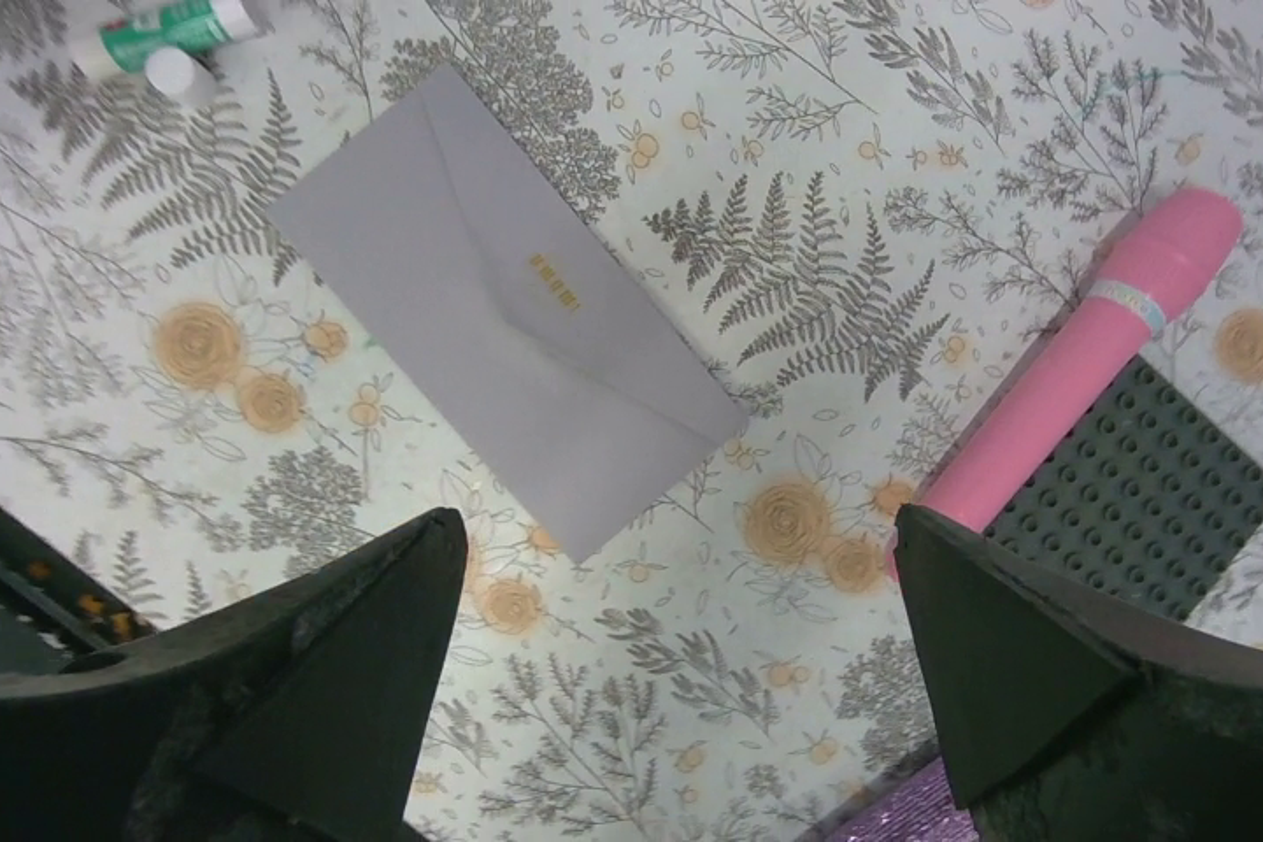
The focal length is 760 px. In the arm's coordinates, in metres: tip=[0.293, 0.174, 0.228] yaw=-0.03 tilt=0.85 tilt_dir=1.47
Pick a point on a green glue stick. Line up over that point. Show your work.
Green glue stick: at (114, 42)
Going straight down, the gripper lands at: (647, 454)
Offset right in the picture ≈ -0.225 m
Offset up in the picture ≈ 0.179 m
Picture right, in the arm's axes = (cos(yaw), sin(yaw)) = (cos(-0.03), sin(-0.03)) = (1.000, -0.030)
Picture up, in the arm's axes = (-sin(yaw), cos(yaw)) = (0.030, 1.000)
Move = offset right × picture right + offset up × picture up = -0.225 × (1.000, -0.030) + 0.179 × (0.030, 1.000) = (-0.220, 0.186) m
Target = tip + move = (0.293, 0.174) + (-0.220, 0.186) = (0.073, 0.360) m
Distance to move = √((-0.220)² + 0.186²) = 0.288 m
Lined up already (within 0.02 m)? 0.288 ≥ 0.02, so no
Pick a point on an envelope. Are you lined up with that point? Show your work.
Envelope: at (534, 341)
Going straight down, the gripper lands at: (647, 454)
Offset right in the picture ≈ -0.054 m
Offset up in the picture ≈ 0.054 m
Picture right, in the arm's axes = (cos(yaw), sin(yaw)) = (cos(-0.03), sin(-0.03)) = (1.000, -0.030)
Picture up, in the arm's axes = (-sin(yaw), cos(yaw)) = (0.030, 1.000)
Move = offset right × picture right + offset up × picture up = -0.054 × (1.000, -0.030) + 0.054 × (0.030, 1.000) = (-0.052, 0.056) m
Target = tip + move = (0.293, 0.174) + (-0.052, 0.056) = (0.241, 0.230) m
Distance to move = √((-0.052)² + 0.056²) = 0.076 m
Lined up (within 0.02 m)? 0.076 ≥ 0.02, so no
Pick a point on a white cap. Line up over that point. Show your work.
White cap: at (181, 79)
Going straight down, the gripper lands at: (647, 454)
Offset right in the picture ≈ -0.199 m
Offset up in the picture ≈ 0.165 m
Picture right, in the arm's axes = (cos(yaw), sin(yaw)) = (cos(-0.03), sin(-0.03)) = (1.000, -0.030)
Picture up, in the arm's axes = (-sin(yaw), cos(yaw)) = (0.030, 1.000)
Move = offset right × picture right + offset up × picture up = -0.199 × (1.000, -0.030) + 0.165 × (0.030, 1.000) = (-0.194, 0.171) m
Target = tip + move = (0.293, 0.174) + (-0.194, 0.171) = (0.099, 0.345) m
Distance to move = √((-0.194)² + 0.171²) = 0.259 m
Lined up already (within 0.02 m)? 0.259 ≥ 0.02, so no
